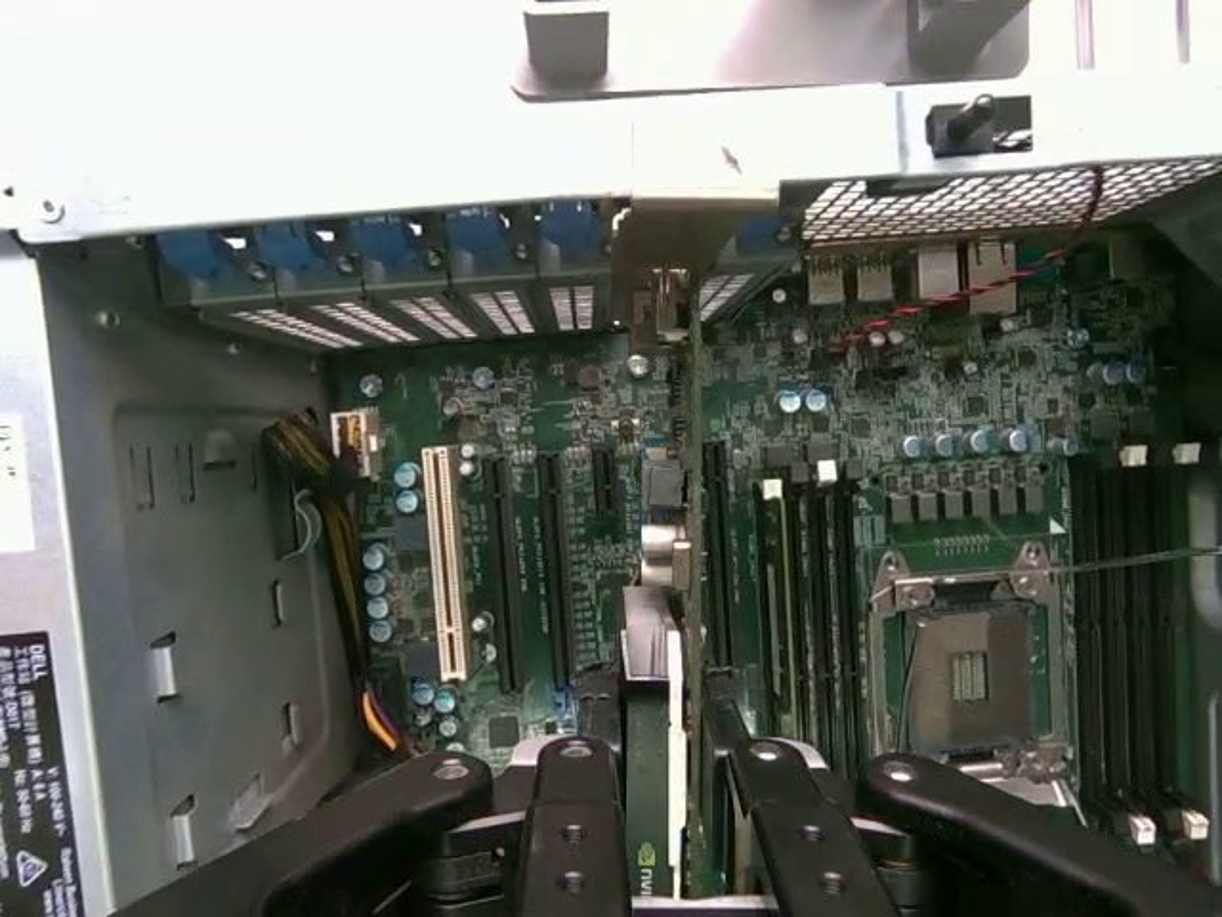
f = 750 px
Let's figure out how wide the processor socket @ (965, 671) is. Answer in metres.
For the processor socket @ (965, 671), the width is 0.077 metres.
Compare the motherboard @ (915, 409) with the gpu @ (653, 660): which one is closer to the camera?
In the comparison between the motherboard @ (915, 409) and the gpu @ (653, 660), the closer to the camera is the gpu.
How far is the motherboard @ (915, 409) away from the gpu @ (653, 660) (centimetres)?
In the real scene, the motherboard @ (915, 409) and the gpu @ (653, 660) are separated by 19.1 centimetres, point to point.
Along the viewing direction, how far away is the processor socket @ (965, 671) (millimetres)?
Relative to the camera, the processor socket @ (965, 671) sits at a depth of 291 millimetres.
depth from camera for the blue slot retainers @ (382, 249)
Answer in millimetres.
The blue slot retainers @ (382, 249) lies at roughly 163 millimetres from the camera.
